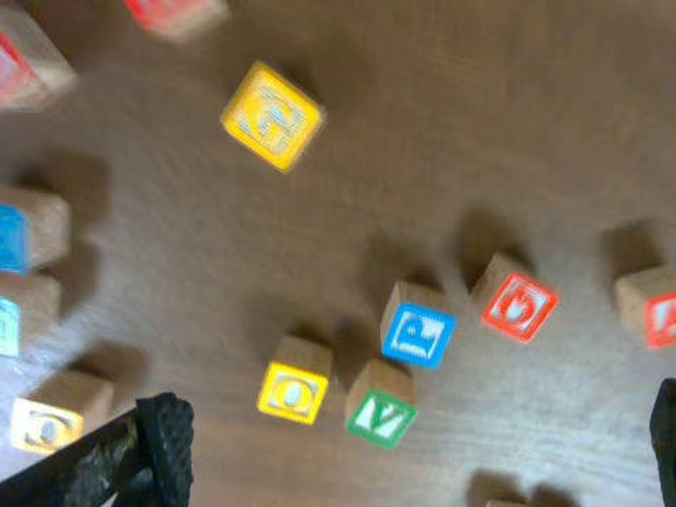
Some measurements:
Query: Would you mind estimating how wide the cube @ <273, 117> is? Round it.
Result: 4 cm
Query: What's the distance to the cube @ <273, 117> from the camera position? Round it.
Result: 19 cm
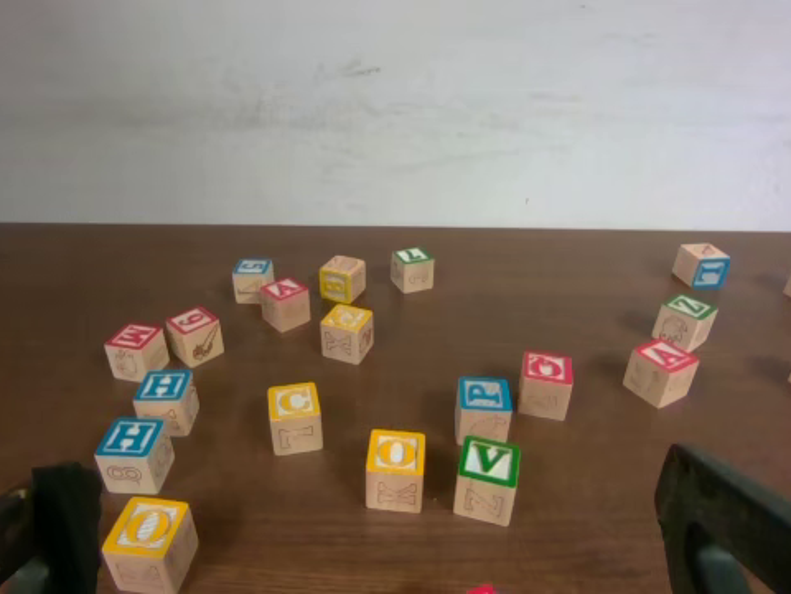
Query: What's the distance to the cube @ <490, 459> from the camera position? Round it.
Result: 28 cm
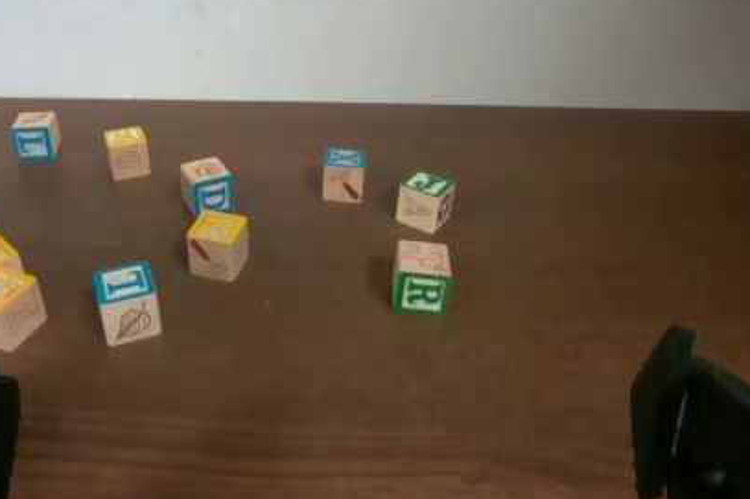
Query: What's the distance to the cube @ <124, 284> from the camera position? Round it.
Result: 32 cm
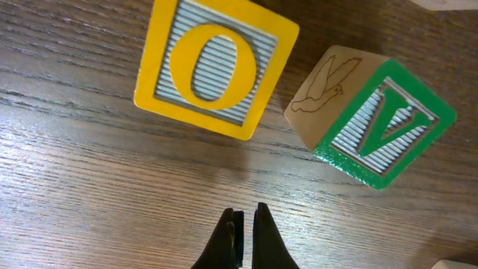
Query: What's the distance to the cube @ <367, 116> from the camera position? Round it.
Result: 6 cm
